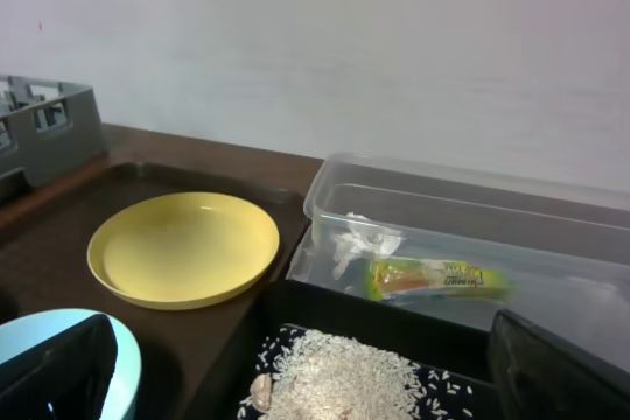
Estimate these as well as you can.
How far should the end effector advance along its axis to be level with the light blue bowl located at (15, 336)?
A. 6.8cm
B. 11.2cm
B. 11.2cm
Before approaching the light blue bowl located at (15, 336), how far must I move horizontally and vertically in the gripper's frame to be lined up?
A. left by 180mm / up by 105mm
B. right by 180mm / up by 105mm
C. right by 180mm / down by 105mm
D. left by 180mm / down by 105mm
D. left by 180mm / down by 105mm
